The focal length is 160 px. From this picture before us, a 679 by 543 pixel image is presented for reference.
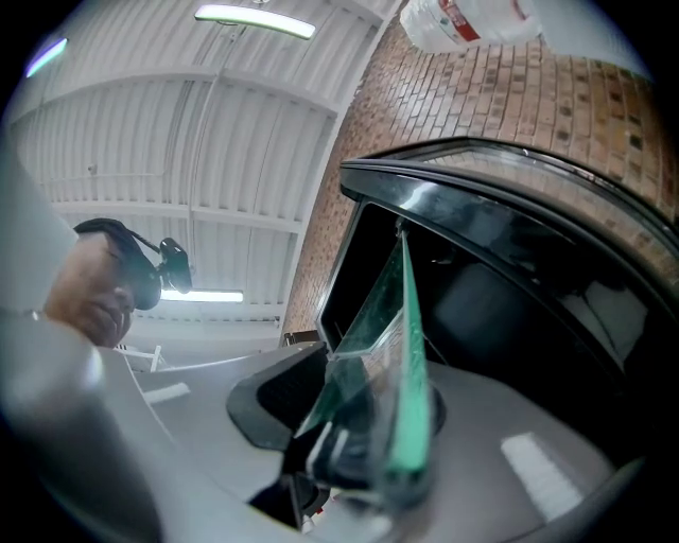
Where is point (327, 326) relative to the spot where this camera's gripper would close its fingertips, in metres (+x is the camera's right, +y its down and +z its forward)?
(-0.027, 0.098, 0.291)

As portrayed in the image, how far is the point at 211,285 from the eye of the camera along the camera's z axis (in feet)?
6.711

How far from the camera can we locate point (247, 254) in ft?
6.752

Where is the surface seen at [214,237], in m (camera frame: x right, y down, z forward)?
(-1.613, -0.390, 1.737)

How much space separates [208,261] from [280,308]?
1.471m

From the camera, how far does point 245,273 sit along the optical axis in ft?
7.196

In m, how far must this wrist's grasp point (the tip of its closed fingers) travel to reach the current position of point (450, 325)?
0.447

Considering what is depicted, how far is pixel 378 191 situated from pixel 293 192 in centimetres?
201.0

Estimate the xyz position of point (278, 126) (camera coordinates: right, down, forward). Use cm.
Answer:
(-68.8, -156.4, 137.6)

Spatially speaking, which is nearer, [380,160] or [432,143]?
[380,160]

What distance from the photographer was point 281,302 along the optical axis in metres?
2.779

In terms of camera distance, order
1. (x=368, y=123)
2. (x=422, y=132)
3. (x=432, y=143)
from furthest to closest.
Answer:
(x=368, y=123)
(x=422, y=132)
(x=432, y=143)

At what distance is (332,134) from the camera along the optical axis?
139.5 cm

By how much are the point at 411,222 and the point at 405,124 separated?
824mm

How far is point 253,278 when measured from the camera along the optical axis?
228.9 cm

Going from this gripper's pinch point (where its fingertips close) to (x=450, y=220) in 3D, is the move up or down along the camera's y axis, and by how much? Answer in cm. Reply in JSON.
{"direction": "up", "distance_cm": 9.0}

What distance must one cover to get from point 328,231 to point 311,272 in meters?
0.461

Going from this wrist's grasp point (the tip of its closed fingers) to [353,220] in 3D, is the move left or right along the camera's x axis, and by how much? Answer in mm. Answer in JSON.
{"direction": "right", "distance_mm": 33}

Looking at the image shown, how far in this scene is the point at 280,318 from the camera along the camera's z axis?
2686mm

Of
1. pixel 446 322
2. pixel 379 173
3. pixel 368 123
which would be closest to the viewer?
pixel 379 173

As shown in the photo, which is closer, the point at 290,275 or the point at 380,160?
the point at 380,160

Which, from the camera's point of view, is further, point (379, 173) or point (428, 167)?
point (379, 173)

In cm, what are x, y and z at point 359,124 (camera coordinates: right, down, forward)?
(14.5, -110.8, 99.7)

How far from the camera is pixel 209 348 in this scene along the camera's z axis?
2219 millimetres

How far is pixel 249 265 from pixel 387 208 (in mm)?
2388

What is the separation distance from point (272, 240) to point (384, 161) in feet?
7.260

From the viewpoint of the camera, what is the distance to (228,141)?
4.105ft
